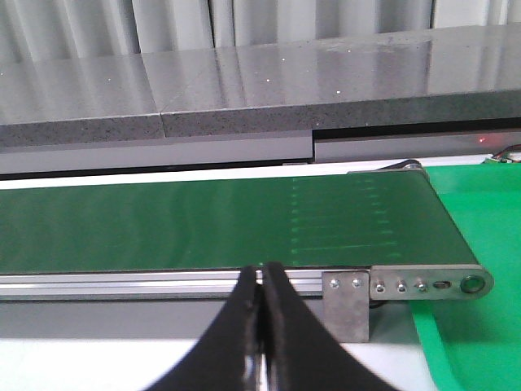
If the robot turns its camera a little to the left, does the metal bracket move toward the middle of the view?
No.
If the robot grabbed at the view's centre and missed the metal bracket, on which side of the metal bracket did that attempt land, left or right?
Left.
